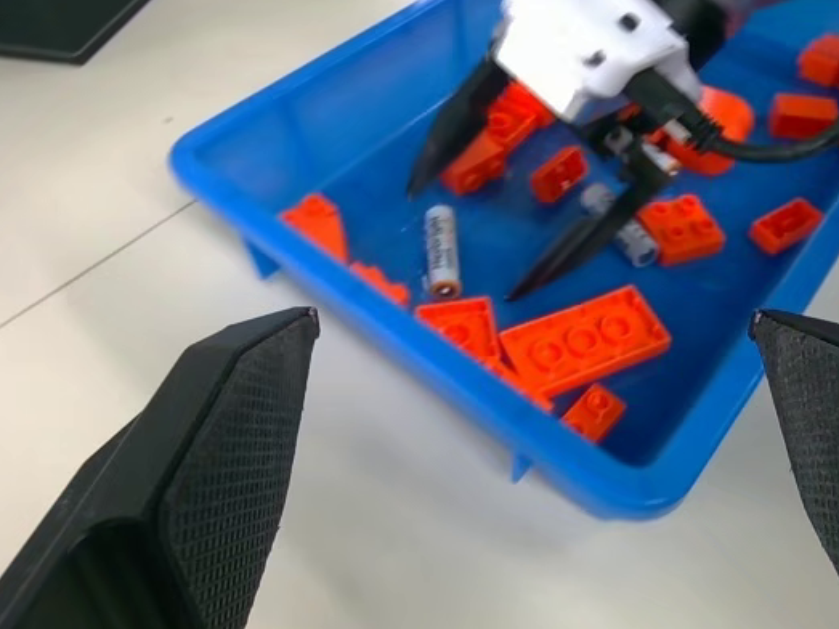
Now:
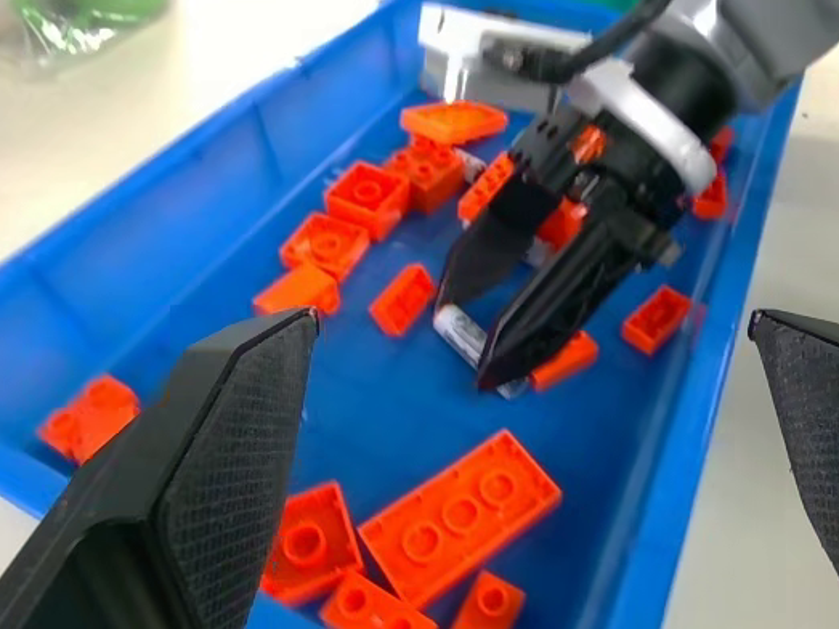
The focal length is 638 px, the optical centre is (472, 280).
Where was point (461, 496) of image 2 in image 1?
[584, 327]
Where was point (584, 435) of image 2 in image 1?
[699, 306]
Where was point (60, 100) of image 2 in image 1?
out of view
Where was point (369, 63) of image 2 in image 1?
out of view
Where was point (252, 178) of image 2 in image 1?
[446, 59]
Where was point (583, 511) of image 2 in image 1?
[686, 361]
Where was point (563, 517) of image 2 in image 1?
[668, 363]
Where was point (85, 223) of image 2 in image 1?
[323, 70]
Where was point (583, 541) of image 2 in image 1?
[681, 383]
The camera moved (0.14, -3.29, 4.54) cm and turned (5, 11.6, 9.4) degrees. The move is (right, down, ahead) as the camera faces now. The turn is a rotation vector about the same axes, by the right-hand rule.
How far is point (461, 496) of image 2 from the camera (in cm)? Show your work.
Same point in image 1: (584, 327)
Lens distortion: small
Without the rotation = (584, 327) rotated by (-5, -11.6, -9.4) degrees = (465, 374)
Parallax in y = 374 − 496 = -122 px
Pixels from centre = 374 − 280 = 94 px
Depth = (focal length × move down − pixels from centre × move ahead) ÷ parallax = (638 × (-3.29) − 94 × 4.54) ÷ (-122) = (-2099.02 − 426.76) ÷ (-122) = -2525.78 ÷ (-122) = 20.7 cm
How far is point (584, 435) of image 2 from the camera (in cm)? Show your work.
Same point in image 1: (699, 306)
Lens distortion: small
Without the rotation = (699, 306) rotated by (-5, -11.6, -9.4) degrees = (568, 334)
Parallax in y = 334 − 435 = -101 px
Pixels from centre = 334 − 280 = 54 px
Depth = (focal length × move down − pixels from centre × move ahead) ÷ parallax = (638 × (-3.29) − 54 × 4.54) ÷ (-101) = (-2099.02 − 245.16) ÷ (-101) = -2344.18 ÷ (-101) = 23.2 cm
